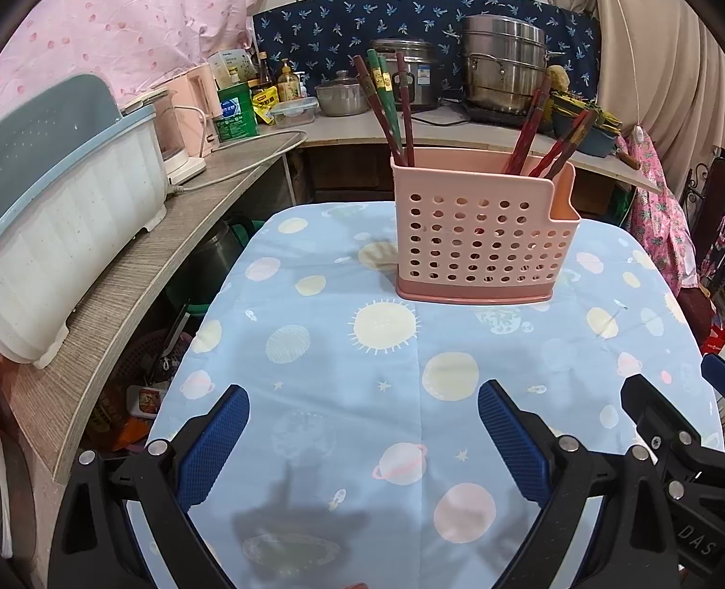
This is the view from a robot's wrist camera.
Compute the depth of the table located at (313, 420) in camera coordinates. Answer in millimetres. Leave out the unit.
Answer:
225
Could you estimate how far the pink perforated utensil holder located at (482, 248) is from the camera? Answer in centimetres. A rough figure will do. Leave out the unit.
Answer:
25
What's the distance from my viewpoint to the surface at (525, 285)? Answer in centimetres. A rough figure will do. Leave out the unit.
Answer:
28
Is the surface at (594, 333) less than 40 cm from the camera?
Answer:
yes
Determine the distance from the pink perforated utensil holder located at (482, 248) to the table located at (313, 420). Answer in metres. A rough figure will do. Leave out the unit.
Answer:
0.21
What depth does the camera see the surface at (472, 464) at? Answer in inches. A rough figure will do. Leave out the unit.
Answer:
7
